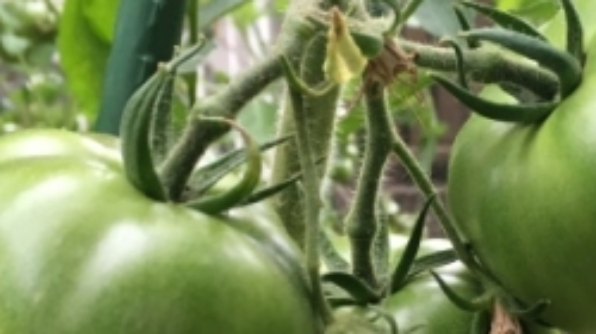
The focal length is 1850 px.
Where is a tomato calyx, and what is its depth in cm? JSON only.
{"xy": [525, 48], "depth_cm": 36.0}
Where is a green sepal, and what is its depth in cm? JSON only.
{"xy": [141, 132], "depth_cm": 34.9}
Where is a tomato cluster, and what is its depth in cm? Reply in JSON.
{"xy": [232, 330], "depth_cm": 33.8}
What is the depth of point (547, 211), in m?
0.356
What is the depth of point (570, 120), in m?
0.359
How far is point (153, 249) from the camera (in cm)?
33.9
